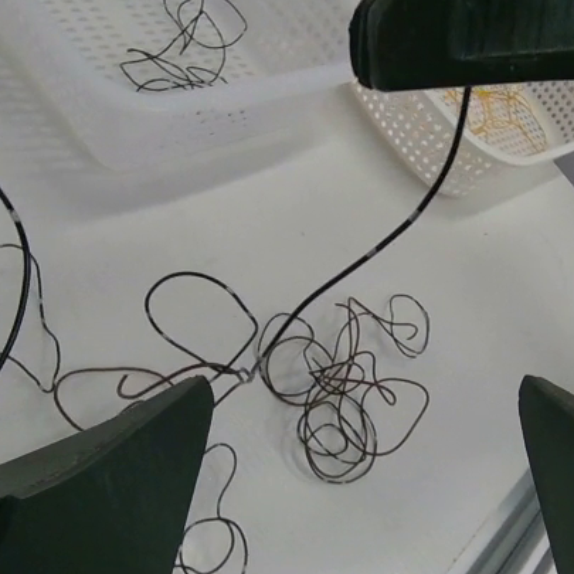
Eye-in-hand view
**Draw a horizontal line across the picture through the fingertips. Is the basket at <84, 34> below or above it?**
above

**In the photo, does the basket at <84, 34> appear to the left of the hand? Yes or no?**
yes

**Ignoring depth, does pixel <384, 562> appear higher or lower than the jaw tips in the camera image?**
lower

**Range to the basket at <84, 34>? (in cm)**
about 41.6 cm

